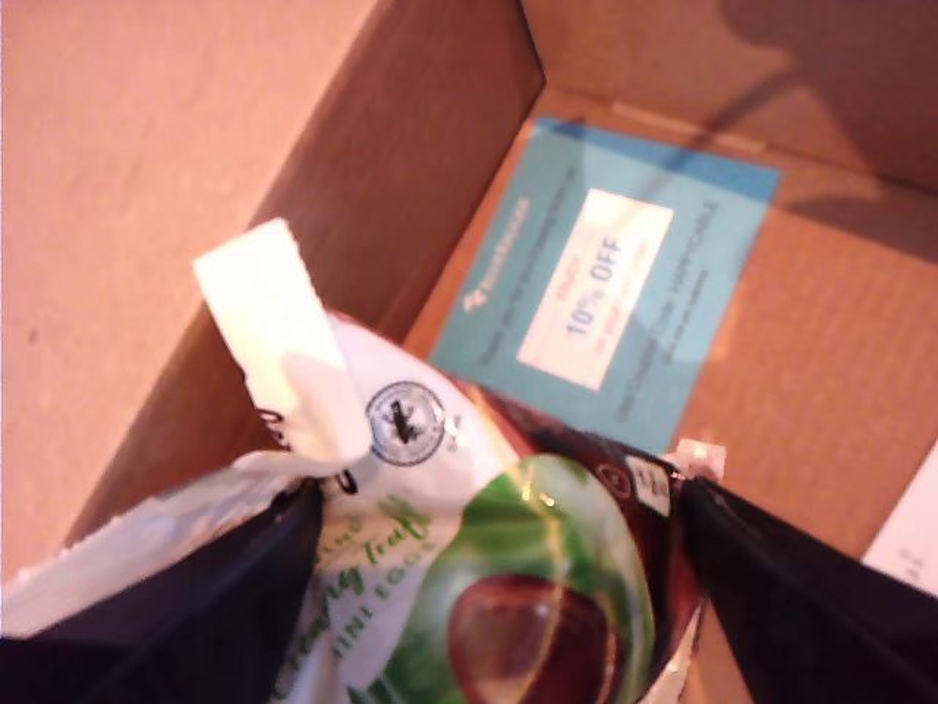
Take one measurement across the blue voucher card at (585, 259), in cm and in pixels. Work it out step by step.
Actual size ≈ 6.2 cm
Edges: (492, 221), (722, 317)
Size in pixels = √((722 − 492)² + (317 − 221)²) = 249 px
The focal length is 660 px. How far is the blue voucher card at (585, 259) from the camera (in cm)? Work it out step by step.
Distance = focal length × actual size / size in pixels = 660 × 6.2 / 249 = 16.4 cm
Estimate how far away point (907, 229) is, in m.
0.141
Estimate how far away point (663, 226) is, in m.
0.157
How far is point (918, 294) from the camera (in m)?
0.137
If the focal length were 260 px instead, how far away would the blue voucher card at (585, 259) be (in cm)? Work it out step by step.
Distance = focal length × actual size / size in pixels = 260 × 6.2 / 249 = 6.5 cm
